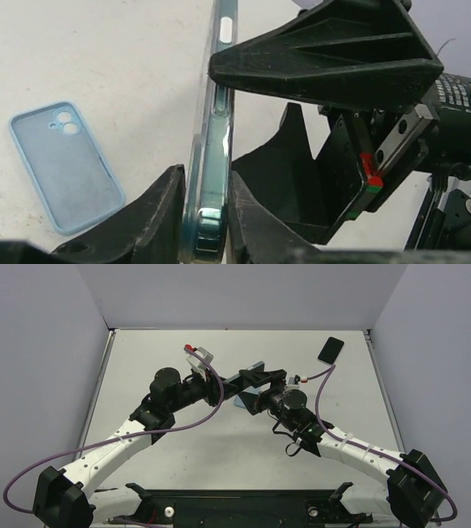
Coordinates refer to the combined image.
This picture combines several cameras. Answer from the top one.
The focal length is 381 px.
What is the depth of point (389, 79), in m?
0.135
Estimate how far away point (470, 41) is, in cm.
63.5
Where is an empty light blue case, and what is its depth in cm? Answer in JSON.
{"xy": [66, 166], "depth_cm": 41.4}
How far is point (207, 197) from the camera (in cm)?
12.3
